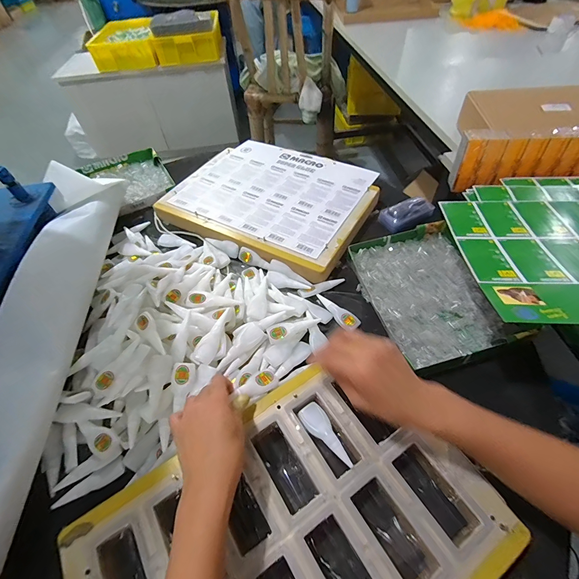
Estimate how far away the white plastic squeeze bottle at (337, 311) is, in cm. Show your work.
Edge pixels: (316, 295), (360, 324)
Physical size ~ 8.9 cm
Size in pixels = sqrt((360 - 316)**2 + (324 - 295)**2) = 53 px
Focal length ~ 310 px
Distance = focal length * physical size / size in pixels = 310 * 8.9 / 53 = 52.1 cm
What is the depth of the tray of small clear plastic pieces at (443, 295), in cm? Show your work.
Edge pixels: (348, 249), (536, 329)
Physical size ~ 34.6 cm
Size in pixels = sqrt((536 - 348)**2 + (329 - 249)**2) = 204 px
Distance = focal length * physical size / size in pixels = 310 * 34.6 / 204 = 52.6 cm
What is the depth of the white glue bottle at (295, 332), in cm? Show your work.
Edge pixels: (266, 333), (319, 322)
Physical size ~ 8.5 cm
Size in pixels = sqrt((319 - 266)**2 + (333 - 322)**2) = 54 px
Distance = focal length * physical size / size in pixels = 310 * 8.5 / 54 = 48.8 cm
